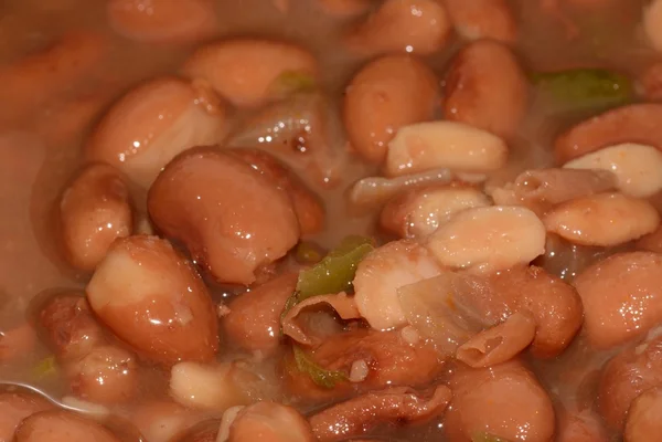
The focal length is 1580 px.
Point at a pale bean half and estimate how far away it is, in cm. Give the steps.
Location: (156, 127)
Edges: (86, 158), (217, 100)
Span in the image = √((217 − 86)² + (158 − 100)²) = 143 px
Physical span ≈ 1.4 cm
Depth = focal length × physical span ÷ span in the image = 1580 × 1.4 ÷ 143 = 15.5 cm
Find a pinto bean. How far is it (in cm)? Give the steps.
Location: (223, 213)
Edges: (161, 174), (286, 252)
Span in the image = √((286 − 161)² + (252 − 174)²) = 147 px
Physical span ≈ 1.4 cm
Depth = focal length × physical span ÷ span in the image = 1580 × 1.4 ÷ 147 = 15.0 cm
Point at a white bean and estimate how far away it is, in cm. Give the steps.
Location: (444, 149)
Edges: (388, 149), (506, 148)
Span in the image = √((506 − 388)² + (149 − 148)²) = 118 px
Physical span ≈ 1.2 cm
Depth = focal length × physical span ÷ span in the image = 1580 × 1.2 ÷ 118 = 16.1 cm
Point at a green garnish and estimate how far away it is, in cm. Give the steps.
Location: (585, 87)
Edges: (533, 83), (632, 91)
Span in the image = √((632 − 533)² + (91 − 83)²) = 99 px
Physical span ≈ 1.0 cm
Depth = focal length × physical span ÷ span in the image = 1580 × 1.0 ÷ 99 = 16.0 cm
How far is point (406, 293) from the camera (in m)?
0.14
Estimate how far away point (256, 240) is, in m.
0.14
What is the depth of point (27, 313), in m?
0.15
